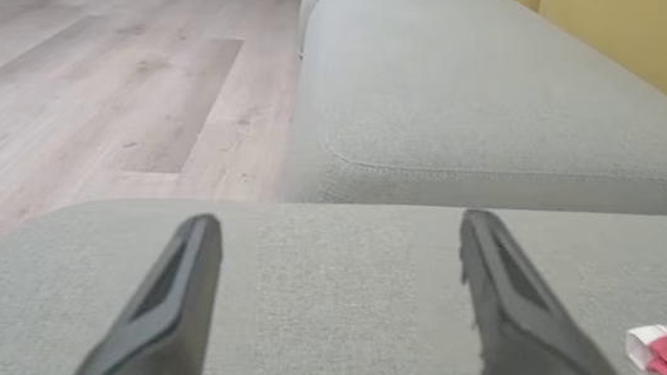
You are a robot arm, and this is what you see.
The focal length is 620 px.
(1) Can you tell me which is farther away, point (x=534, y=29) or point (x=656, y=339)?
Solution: point (x=534, y=29)
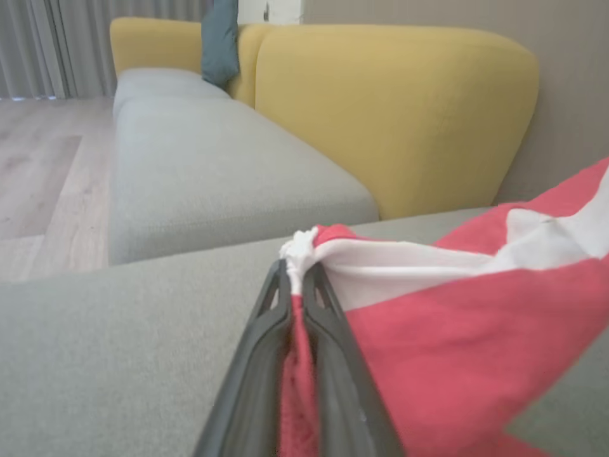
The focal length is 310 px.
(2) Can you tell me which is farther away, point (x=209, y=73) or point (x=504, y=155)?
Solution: point (x=209, y=73)
